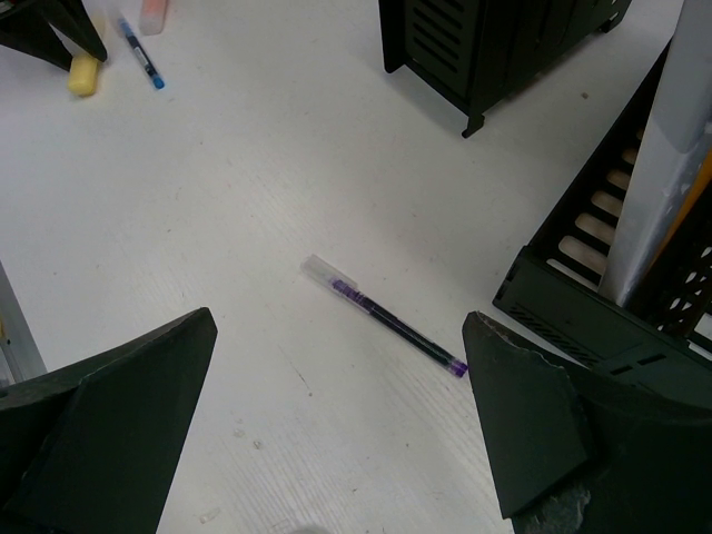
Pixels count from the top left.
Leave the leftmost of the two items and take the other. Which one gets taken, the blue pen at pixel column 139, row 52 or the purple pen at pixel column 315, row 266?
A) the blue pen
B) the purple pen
B
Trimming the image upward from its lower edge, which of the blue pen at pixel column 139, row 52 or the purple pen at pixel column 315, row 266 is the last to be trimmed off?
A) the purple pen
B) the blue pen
B
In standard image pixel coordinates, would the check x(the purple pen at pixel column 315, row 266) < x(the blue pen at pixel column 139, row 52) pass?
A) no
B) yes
A
